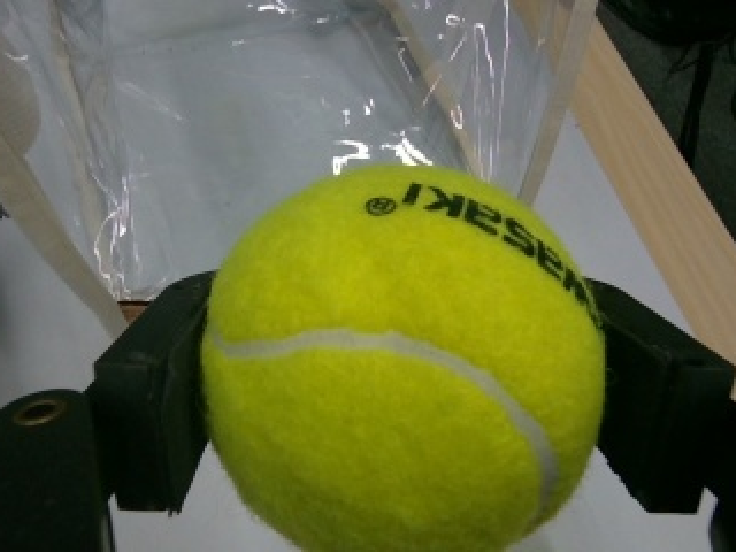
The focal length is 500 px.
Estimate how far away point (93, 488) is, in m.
0.05
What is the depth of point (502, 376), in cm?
6.1
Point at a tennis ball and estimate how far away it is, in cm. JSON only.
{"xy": [403, 348], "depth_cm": 6.1}
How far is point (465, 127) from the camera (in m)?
0.36
